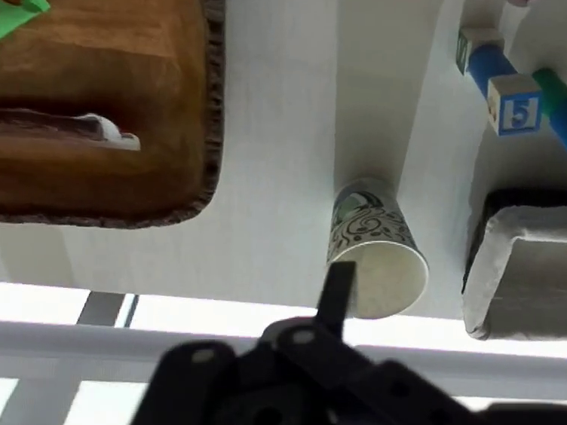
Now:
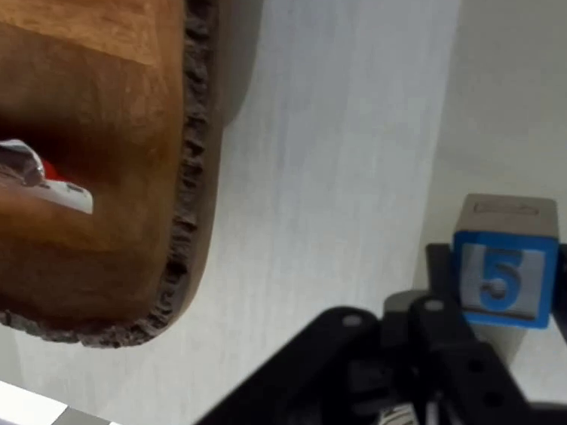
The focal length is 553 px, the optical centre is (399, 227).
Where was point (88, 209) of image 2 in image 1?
[136, 148]
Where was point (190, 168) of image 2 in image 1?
[214, 111]
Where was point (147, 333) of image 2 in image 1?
[197, 209]
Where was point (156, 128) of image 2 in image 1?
[173, 92]
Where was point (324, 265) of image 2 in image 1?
[281, 156]
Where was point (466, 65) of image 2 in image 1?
[345, 31]
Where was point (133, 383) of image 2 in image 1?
[161, 261]
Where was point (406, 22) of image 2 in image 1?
[309, 11]
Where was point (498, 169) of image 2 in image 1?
[371, 83]
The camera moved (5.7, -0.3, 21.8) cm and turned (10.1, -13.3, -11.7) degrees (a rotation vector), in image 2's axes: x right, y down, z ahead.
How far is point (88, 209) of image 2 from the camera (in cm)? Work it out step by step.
Same point in image 1: (136, 148)
Lens distortion: small
With the camera's turn undone = (136, 148) rotated by (-10.1, 13.3, 11.7) degrees = (292, 213)
Disparity in x = 292 − 88 = 204 px
Pixels from centre = 292 − 399 = -107 px
Depth = (focal length × move right − pixels from centre × move ahead) / disparity = (553 × 5.7 − (-107) × 21.8) / 204 = (3152.1 − (-2332.6)) / 204 = 5484.7 / 204 = 26.9 cm
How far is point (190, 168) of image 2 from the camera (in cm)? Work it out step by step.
Same point in image 1: (214, 111)
Lens distortion: small
With the camera's turn undone = (214, 111) rotated by (-10.1, 13.3, 11.7) degrees = (366, 193)
Disparity in x = 366 − 190 = 176 px
Pixels from centre = 366 − 399 = -33 px
Depth = (focal length × move right − pixels from centre × move ahead) / disparity = (553 × 5.7 − (-33) × 21.8) / 176 = (3152.1 − (-719.4)) / 176 = 3871.5 / 176 = 22.0 cm
